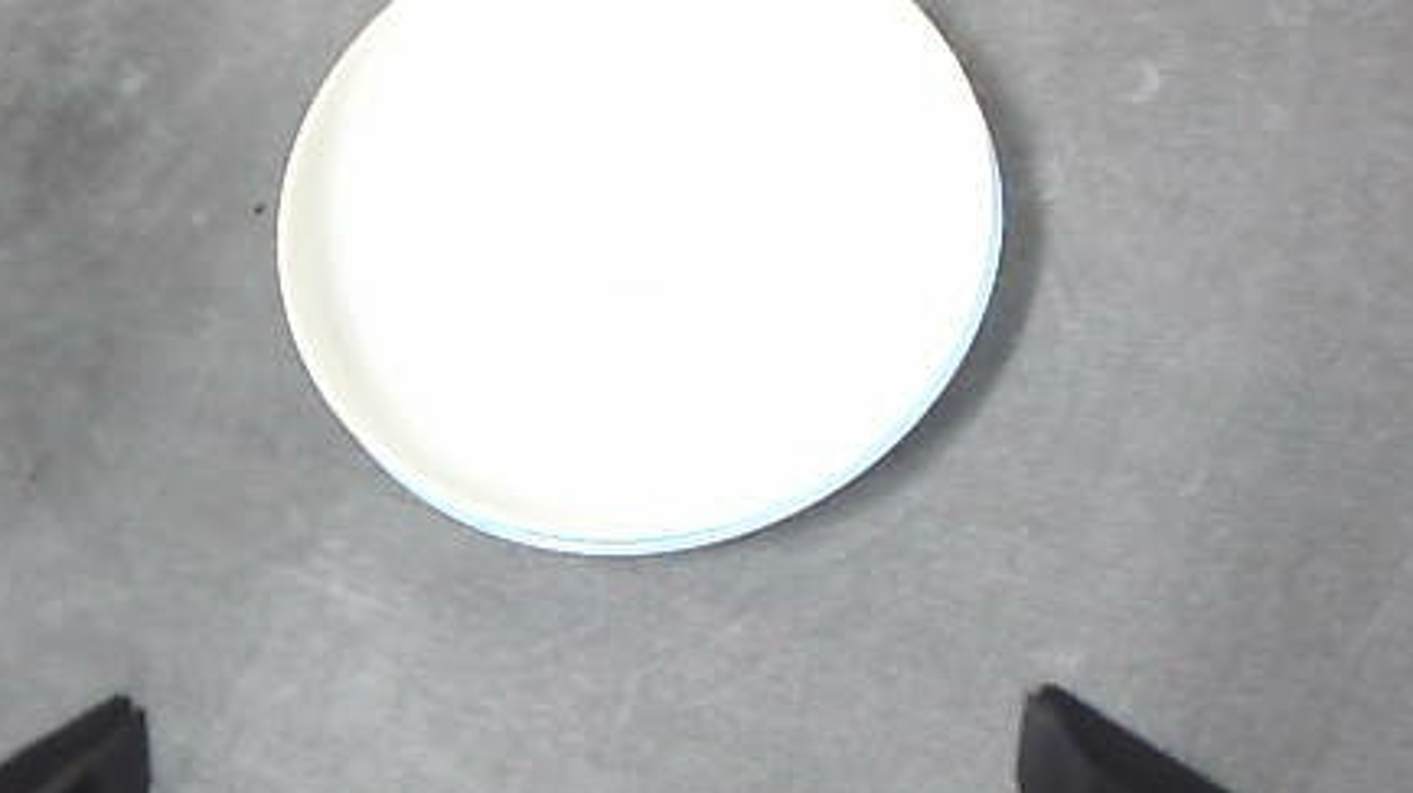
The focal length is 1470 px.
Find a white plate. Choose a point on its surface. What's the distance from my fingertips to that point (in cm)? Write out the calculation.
Where the fingertips would meet: pixel (595, 740), depth ≈ 12.3 cm
White plate: pixel (644, 223), depth ≈ 44.4 cm
Forward = object depth - fingertip depth = 44.4 - 12.3 = 32.1 cm
Right of the fingertips ≈ 1.7 cm
Down from the fingertips ≈ -7.9 cm
Straight-line distance = sqrt(forward^2 + right^2 + down^2) = sqrt(32.1^2 + 1.7^2 + (-7.9)^2) = 33.1 cm
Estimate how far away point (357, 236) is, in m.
0.458
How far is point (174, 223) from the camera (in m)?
0.484
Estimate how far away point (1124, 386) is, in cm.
39.5
